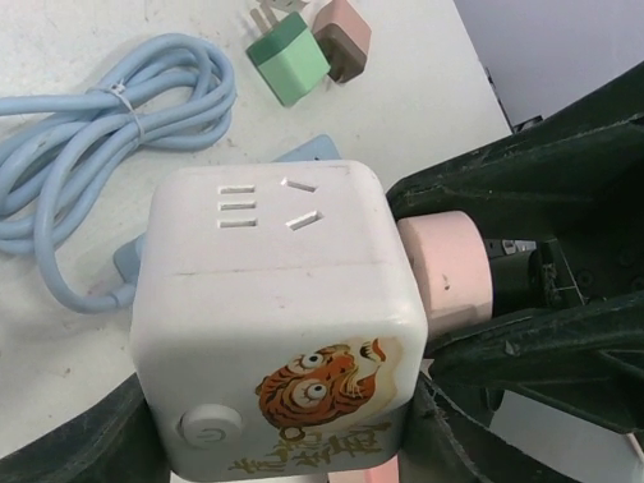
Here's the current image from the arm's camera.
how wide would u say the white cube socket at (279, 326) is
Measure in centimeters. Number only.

5.4

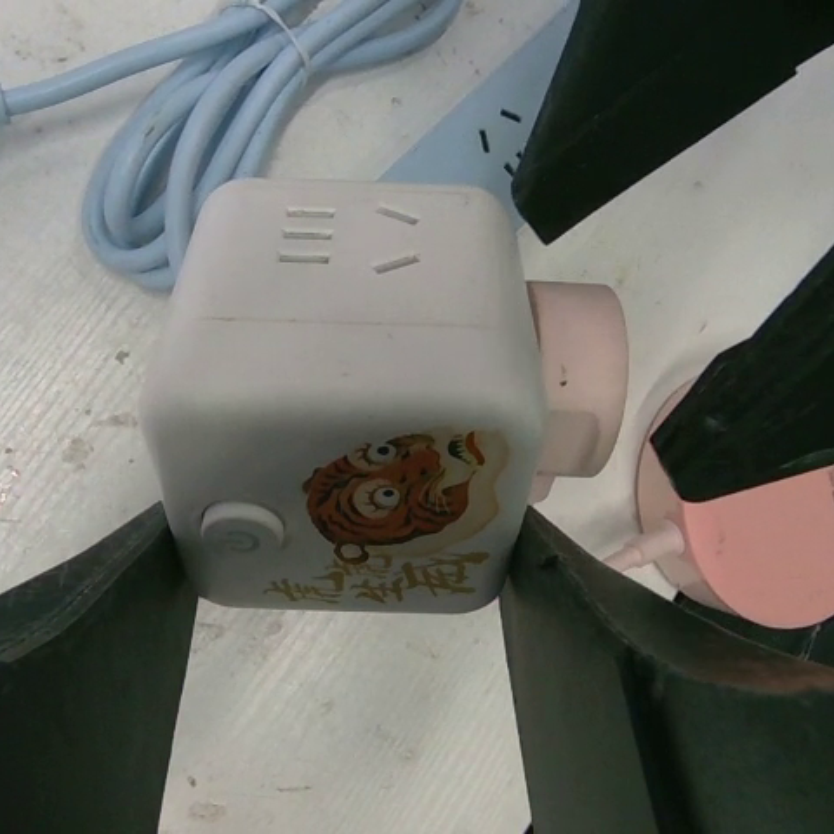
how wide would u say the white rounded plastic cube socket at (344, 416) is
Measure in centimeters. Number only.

5.3

